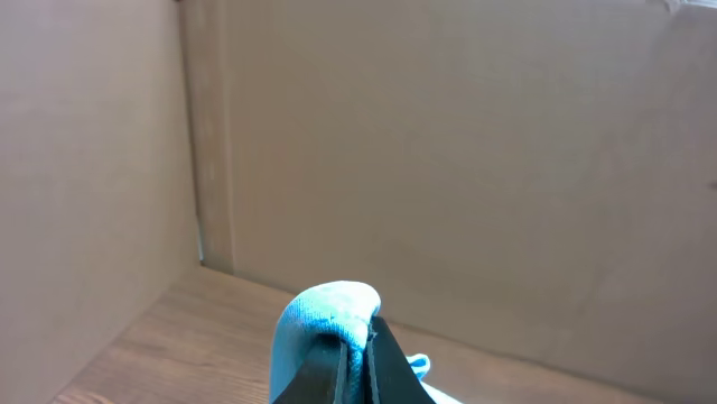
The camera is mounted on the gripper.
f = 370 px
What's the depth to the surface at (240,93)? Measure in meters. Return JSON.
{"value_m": 0.703}
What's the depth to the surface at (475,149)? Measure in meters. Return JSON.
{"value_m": 0.634}
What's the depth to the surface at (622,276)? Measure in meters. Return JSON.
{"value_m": 0.696}
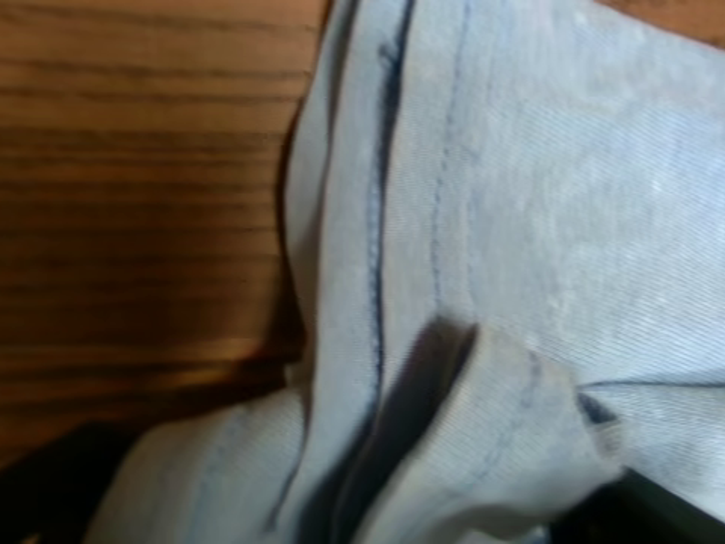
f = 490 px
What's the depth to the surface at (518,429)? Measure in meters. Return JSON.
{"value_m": 0.070}
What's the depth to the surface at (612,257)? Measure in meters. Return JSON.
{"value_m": 0.100}
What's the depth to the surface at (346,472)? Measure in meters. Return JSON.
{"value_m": 0.079}
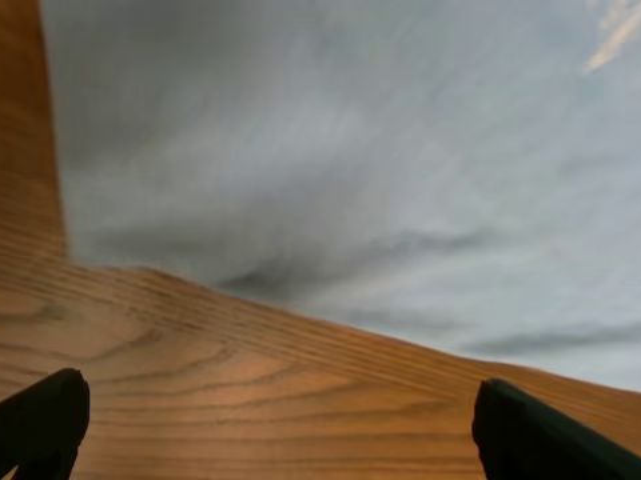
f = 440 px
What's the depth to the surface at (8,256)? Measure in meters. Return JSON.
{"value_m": 0.138}
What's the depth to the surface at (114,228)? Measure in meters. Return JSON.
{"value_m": 0.143}
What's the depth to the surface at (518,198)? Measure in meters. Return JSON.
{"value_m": 0.176}
